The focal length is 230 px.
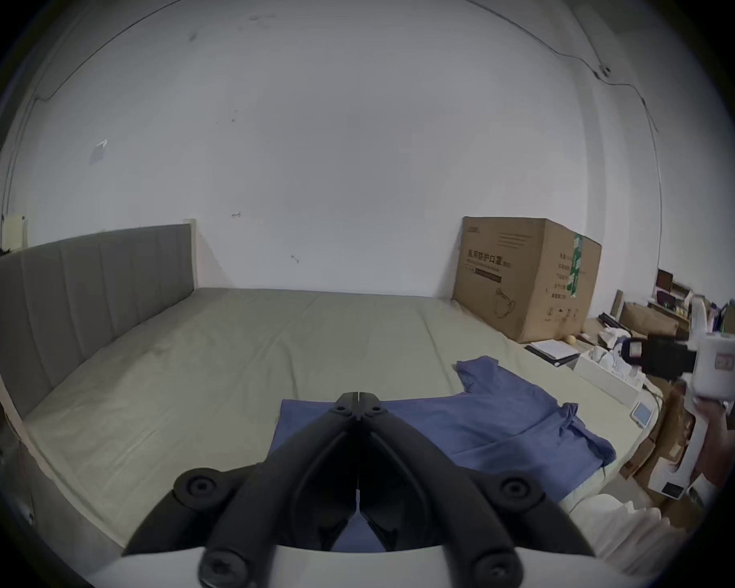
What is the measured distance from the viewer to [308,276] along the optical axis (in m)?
1.18

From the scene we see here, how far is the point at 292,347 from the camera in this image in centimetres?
61.2

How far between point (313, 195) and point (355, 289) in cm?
54.5

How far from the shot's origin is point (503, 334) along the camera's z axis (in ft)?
2.85

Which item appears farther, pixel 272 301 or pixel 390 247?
pixel 390 247

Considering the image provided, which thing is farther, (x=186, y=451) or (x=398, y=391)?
(x=398, y=391)

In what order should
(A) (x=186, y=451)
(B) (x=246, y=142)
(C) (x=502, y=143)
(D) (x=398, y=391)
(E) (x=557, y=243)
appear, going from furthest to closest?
(C) (x=502, y=143)
(B) (x=246, y=142)
(E) (x=557, y=243)
(D) (x=398, y=391)
(A) (x=186, y=451)

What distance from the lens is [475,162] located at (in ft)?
3.69

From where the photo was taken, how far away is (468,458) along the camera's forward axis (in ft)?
0.97

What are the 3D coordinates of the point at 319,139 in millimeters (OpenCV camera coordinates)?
(-237, -790, 985)

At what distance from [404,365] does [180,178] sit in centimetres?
145.4

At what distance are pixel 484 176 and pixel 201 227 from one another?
165.6cm

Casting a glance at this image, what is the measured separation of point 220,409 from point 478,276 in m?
1.18

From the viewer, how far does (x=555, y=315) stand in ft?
2.52

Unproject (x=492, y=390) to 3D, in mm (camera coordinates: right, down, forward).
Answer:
(311, 238, 480)

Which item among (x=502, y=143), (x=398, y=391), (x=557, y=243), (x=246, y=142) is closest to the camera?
(x=398, y=391)

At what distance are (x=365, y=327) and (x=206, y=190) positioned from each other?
109.9cm

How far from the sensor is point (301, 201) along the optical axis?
106.5 centimetres

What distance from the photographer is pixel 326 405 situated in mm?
411

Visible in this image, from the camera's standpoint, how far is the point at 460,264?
1.27 m

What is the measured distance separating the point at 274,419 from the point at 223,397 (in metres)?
0.13

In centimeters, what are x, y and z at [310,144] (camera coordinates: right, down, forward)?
(-28.4, -76.3, 98.5)

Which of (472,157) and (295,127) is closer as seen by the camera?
(295,127)
